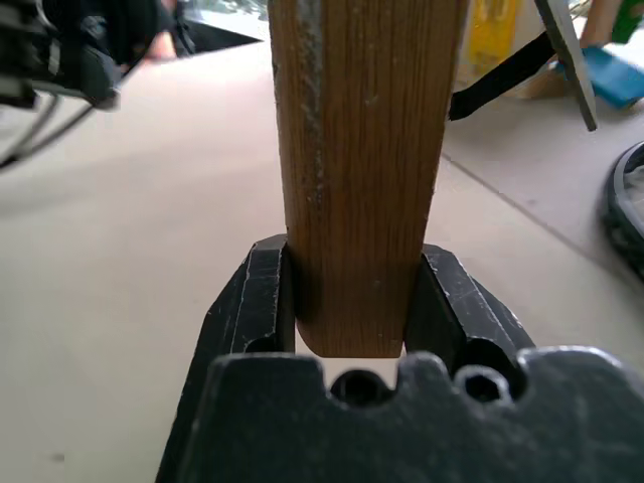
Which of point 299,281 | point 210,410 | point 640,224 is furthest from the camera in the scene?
point 640,224

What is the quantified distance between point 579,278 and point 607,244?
0.138 feet

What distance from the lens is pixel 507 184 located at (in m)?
0.308

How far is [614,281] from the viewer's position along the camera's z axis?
224 mm

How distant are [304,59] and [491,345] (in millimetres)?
56

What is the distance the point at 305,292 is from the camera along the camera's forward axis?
0.305 ft

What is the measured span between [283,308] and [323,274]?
16 mm

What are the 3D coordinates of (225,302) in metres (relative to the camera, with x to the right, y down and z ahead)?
(-0.016, 0.011, 0.072)

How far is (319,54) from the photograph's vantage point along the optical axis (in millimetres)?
65

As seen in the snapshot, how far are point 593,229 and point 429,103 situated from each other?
251mm

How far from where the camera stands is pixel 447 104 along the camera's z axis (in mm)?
68

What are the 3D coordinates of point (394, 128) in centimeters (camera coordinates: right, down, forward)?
(1.4, -2.0, 6.9)

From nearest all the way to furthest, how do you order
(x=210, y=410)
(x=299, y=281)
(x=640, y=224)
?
(x=210, y=410) → (x=299, y=281) → (x=640, y=224)

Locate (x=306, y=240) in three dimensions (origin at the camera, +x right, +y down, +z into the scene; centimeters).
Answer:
(-0.2, 0.0, 8.2)

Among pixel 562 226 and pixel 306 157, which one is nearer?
pixel 306 157

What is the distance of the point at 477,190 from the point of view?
304 millimetres

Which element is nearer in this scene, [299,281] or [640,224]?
[299,281]

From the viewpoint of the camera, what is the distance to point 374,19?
0.061 m

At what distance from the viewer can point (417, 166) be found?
0.073 m

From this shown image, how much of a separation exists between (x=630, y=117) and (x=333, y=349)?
1.387ft

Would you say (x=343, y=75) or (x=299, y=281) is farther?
(x=299, y=281)

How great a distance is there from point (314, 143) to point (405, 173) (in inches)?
0.69

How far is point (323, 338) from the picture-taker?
102 millimetres
